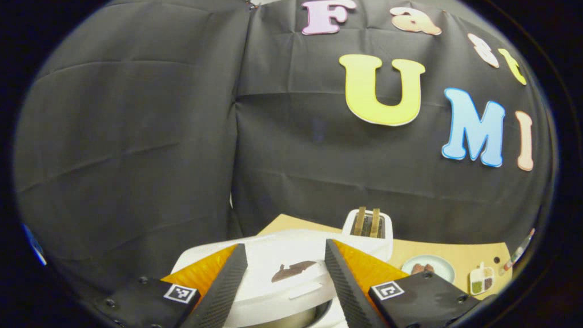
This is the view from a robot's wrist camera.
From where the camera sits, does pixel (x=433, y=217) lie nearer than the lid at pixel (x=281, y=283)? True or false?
False.
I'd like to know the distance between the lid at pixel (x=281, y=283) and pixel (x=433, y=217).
Approx. 735 mm.
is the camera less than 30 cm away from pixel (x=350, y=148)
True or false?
False.
